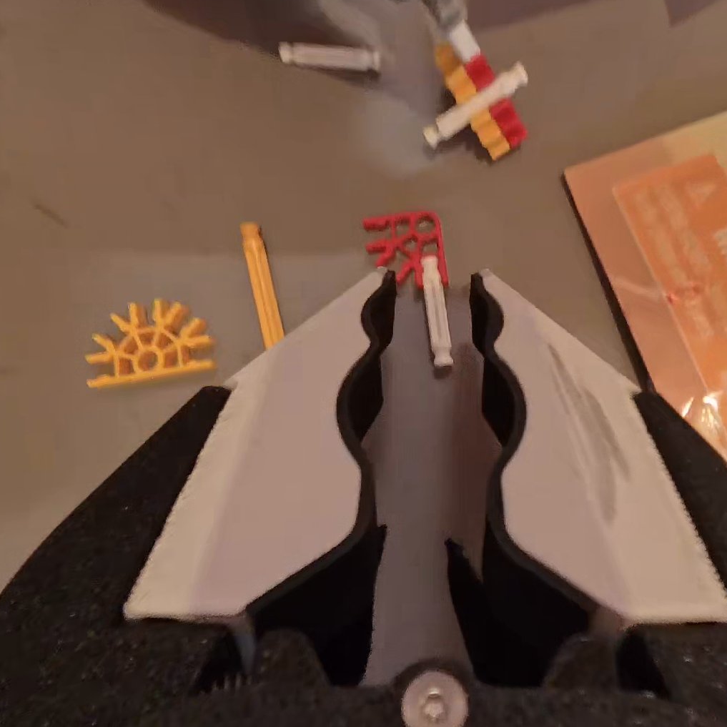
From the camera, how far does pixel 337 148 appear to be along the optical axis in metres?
0.189

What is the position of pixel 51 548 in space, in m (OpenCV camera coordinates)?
(-0.037, 0.022, 0.076)

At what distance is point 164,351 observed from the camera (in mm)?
182

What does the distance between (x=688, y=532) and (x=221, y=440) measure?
0.065 meters

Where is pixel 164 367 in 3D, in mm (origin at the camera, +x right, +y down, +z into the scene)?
(-58, 1, 182)

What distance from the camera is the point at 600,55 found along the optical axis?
17.6 centimetres

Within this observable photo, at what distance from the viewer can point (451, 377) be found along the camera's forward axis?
0.171 meters

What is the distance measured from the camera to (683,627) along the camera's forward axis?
60 mm

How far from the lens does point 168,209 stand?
19.6cm

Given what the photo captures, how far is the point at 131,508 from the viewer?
0.261 feet

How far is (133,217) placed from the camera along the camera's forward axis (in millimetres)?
198

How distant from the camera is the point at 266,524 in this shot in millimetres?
76

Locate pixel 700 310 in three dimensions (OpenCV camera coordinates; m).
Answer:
(0.094, -0.015, 0.148)
